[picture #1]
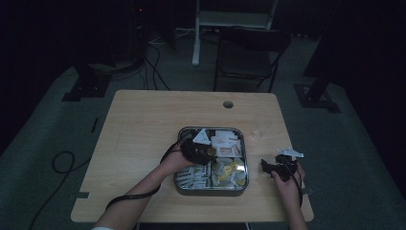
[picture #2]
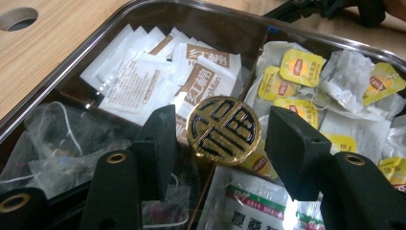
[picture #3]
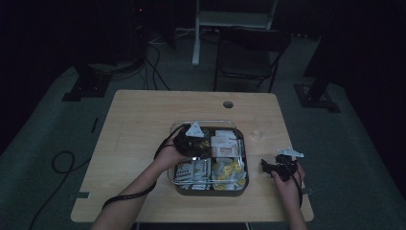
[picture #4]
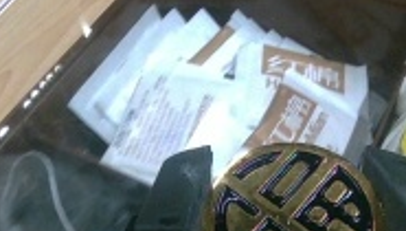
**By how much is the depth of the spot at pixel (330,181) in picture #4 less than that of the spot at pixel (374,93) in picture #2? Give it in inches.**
2.3

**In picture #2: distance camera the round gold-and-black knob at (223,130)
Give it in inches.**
3.5

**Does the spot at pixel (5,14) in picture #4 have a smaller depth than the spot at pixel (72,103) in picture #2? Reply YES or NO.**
NO

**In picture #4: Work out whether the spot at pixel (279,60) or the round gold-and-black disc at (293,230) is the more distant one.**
spot at pixel (279,60)

